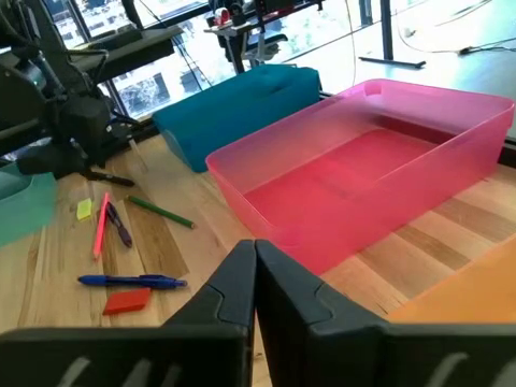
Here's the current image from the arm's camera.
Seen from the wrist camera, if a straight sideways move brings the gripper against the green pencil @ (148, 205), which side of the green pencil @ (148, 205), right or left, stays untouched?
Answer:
left
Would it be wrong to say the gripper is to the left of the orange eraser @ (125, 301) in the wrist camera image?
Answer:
yes
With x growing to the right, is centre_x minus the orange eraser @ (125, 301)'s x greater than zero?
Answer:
yes
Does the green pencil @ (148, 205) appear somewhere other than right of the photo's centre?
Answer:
yes
